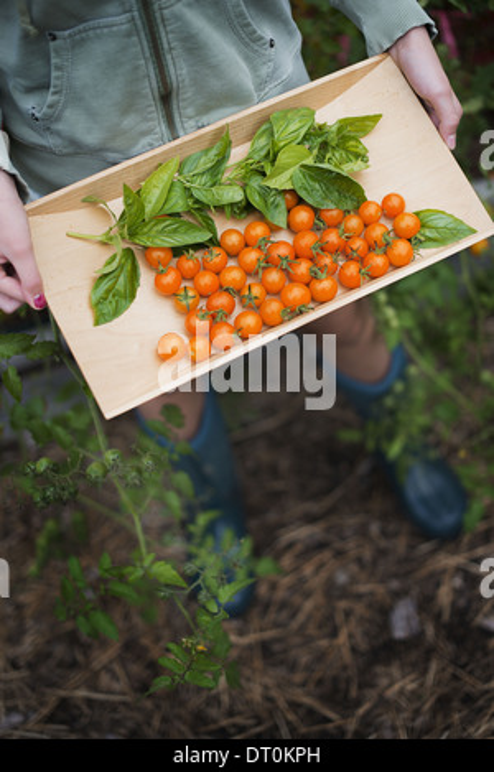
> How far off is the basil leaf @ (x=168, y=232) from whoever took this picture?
The basil leaf @ (x=168, y=232) sits about 101.6cm away.
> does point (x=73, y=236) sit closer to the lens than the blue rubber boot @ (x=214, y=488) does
Yes.
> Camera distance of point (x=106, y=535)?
The camera is 139.2cm from point (x=106, y=535).
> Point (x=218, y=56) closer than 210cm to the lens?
Yes.
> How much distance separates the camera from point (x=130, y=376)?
Around 98.7cm.
